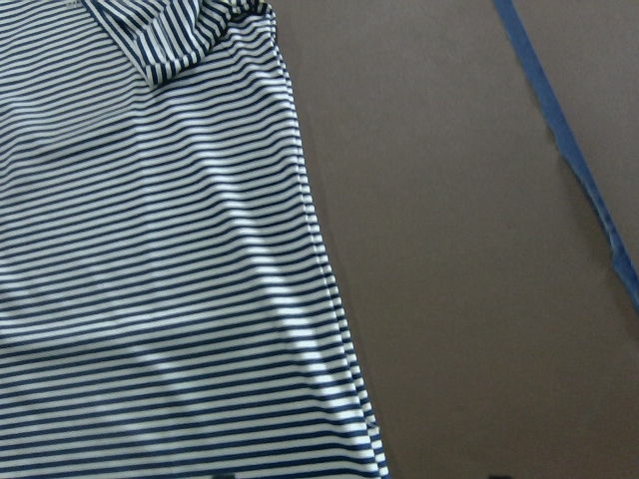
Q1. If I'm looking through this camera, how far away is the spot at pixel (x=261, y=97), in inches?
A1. From the viewpoint of this photo, the spot at pixel (x=261, y=97) is 11.6 in away.

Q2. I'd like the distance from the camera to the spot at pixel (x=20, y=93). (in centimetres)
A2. The estimated depth of the spot at pixel (x=20, y=93) from the camera is 33.8 cm.

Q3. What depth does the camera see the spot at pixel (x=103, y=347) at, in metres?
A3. The spot at pixel (x=103, y=347) has a depth from the camera of 0.274 m.

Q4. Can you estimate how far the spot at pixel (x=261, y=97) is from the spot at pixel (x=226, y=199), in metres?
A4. The spot at pixel (x=226, y=199) and the spot at pixel (x=261, y=97) sit about 0.070 m from each other.

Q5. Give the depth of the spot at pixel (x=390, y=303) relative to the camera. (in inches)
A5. From the viewpoint of this photo, the spot at pixel (x=390, y=303) is 9.8 in away.

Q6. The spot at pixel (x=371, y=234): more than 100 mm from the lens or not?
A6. Yes.

